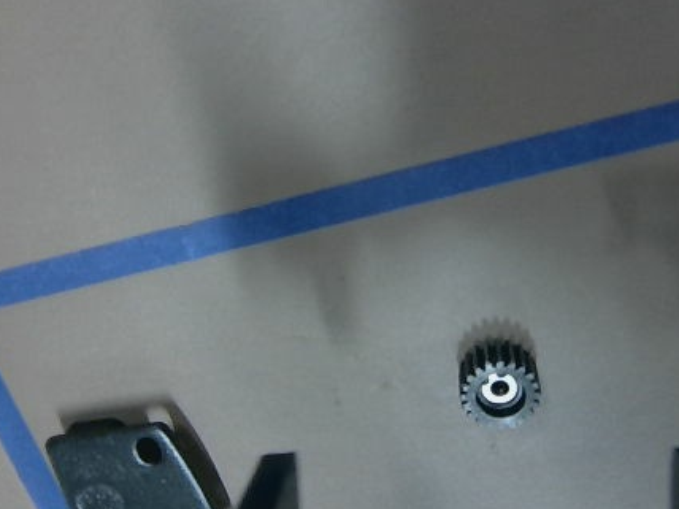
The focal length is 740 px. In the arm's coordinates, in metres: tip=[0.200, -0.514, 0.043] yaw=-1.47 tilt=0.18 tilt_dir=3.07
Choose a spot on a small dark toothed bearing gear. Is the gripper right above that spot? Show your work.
Small dark toothed bearing gear: pixel (500, 384)
Where the gripper would land: (476, 390)
Gap right in the picture ~ 0.006 m
Gap up in the picture ~ 0.001 m
Picture right, in the arm's axes = (cos(yaw), sin(yaw)) = (cos(-1.47), sin(-1.47)) = (0.101, -0.995)
Picture up, in the arm's axes = (-sin(yaw), cos(yaw)) = (0.995, 0.101)
Move = gap right * picture right + gap up * picture up = 0.006 * (0.101, -0.995) + 0.001 * (0.995, 0.101) = (0.002, -0.006) m
Goal = tip + move = (0.200, -0.514) + (0.002, -0.006) = (0.202, -0.520) m
Length of the move = sqrt(0.002**2 + (-0.006)**2) = 0.006 m
Lined up (within 0.02 m)? 0.006 < 0.02, so yes
